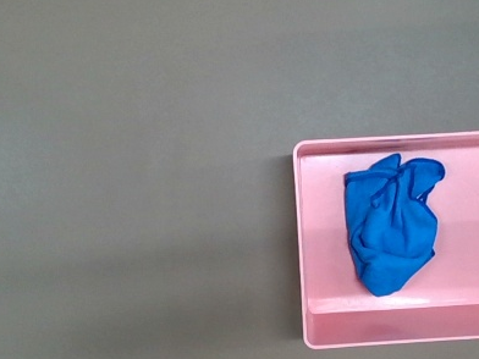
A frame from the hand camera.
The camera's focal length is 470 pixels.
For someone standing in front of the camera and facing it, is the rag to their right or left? Left.
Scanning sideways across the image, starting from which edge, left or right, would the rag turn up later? Left.
